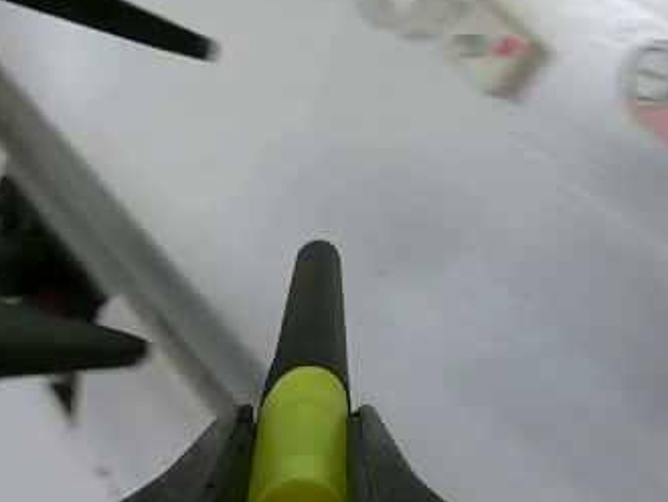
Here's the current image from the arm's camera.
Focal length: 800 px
Which one's further back, point 122,173 or point 306,294?
Answer: point 122,173
Which one is less deep in the scene, point 579,268 or point 249,5?
Answer: point 579,268
How far from the camera would you say point 73,357 is, in inches?
Answer: 8.5
